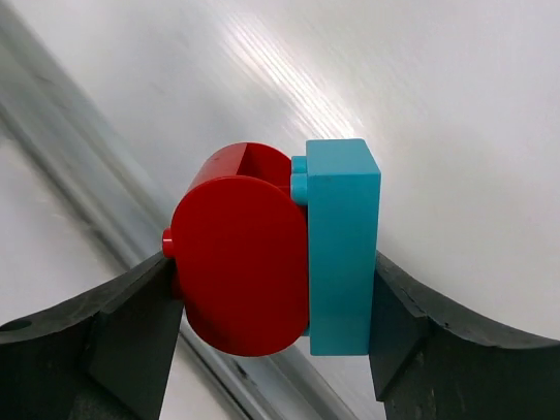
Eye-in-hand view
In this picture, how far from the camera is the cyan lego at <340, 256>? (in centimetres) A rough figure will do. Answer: 11 centimetres.
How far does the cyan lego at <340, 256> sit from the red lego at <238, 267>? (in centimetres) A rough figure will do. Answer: 3 centimetres.
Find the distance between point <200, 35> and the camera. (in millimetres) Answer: 284 millimetres.
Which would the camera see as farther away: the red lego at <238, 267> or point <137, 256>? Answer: Point <137, 256>.
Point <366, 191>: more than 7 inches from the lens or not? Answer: No.
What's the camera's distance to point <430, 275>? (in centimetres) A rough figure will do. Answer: 25 centimetres.
